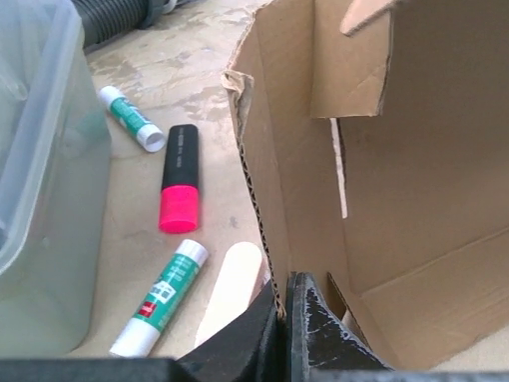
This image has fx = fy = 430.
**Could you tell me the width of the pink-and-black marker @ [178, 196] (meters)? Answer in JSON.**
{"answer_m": 0.026}

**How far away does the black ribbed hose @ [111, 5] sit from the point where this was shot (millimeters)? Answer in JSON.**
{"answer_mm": 430}

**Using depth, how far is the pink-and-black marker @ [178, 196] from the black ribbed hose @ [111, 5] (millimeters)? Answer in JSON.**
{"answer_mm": 254}

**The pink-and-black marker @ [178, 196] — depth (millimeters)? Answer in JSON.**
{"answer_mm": 308}

